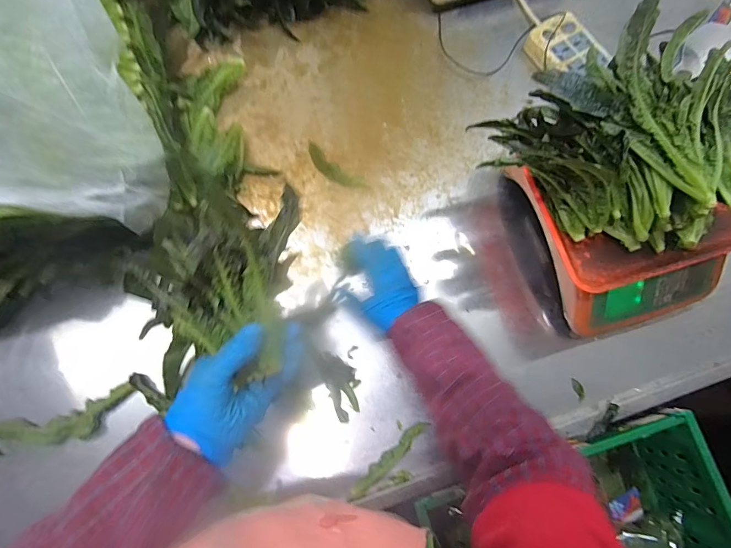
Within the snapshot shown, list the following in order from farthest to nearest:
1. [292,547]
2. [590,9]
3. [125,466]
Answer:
[590,9]
[125,466]
[292,547]

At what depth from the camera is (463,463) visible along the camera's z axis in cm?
38.1

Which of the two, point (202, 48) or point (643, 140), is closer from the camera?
point (643, 140)

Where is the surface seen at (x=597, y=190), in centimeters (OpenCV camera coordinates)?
(26.1, -9.2, 44.2)

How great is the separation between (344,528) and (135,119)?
489mm

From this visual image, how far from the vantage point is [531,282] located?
61.5 cm

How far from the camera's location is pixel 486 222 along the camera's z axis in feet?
2.079

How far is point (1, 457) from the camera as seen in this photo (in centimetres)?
52.2

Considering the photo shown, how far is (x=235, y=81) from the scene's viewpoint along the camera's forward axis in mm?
680

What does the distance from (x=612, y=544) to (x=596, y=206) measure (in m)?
0.340

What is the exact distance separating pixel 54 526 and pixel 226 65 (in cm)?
63.3

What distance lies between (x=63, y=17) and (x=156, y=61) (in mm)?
113

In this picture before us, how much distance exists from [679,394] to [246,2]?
0.887 m

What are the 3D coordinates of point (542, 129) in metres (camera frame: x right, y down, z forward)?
(0.216, -0.174, 0.487)

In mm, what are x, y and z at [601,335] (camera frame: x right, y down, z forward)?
(343, 90, 562)

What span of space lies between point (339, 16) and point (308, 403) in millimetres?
665

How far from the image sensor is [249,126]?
676 millimetres

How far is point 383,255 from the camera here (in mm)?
600

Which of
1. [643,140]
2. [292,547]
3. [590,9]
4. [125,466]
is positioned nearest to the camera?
[292,547]

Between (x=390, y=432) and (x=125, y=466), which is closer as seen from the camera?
(x=125, y=466)

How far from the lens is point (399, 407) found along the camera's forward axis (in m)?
0.536

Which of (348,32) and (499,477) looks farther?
(348,32)

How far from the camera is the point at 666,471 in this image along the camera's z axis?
585 millimetres
